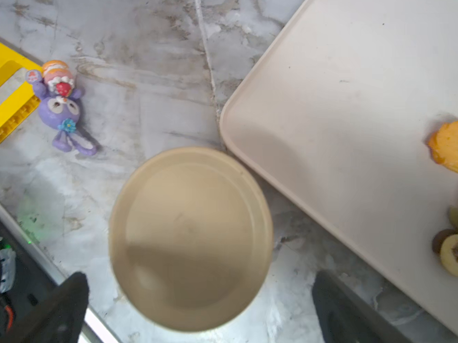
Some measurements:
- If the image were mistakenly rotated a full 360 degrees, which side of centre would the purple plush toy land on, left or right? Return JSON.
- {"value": "left"}
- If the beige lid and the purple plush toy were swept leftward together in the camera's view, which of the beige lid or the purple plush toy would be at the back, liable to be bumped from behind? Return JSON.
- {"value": "the beige lid"}
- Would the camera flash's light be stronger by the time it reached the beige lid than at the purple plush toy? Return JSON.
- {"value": "yes"}
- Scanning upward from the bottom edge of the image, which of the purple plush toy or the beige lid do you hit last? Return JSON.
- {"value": "the purple plush toy"}
